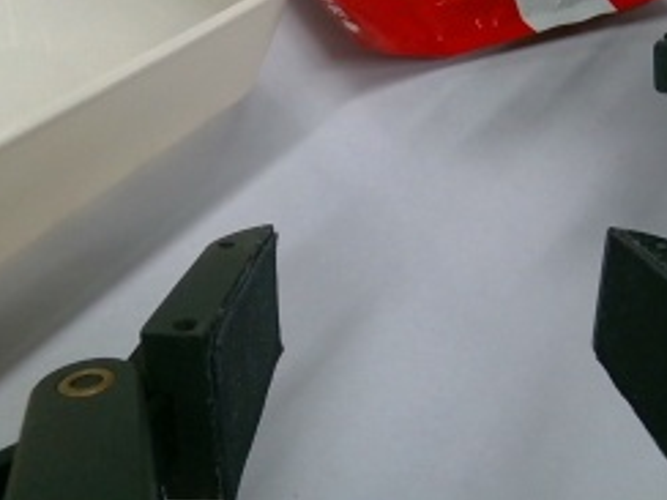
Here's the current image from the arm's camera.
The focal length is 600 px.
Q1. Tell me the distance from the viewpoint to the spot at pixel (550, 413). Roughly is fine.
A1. 17cm.

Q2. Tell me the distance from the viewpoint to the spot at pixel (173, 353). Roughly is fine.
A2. 8cm.

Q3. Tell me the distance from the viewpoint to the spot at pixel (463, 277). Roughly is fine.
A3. 18cm.

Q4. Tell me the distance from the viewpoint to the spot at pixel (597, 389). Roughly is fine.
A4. 18cm.

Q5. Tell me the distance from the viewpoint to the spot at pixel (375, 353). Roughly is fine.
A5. 16cm.

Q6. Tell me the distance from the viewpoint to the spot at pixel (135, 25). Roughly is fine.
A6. 19cm.

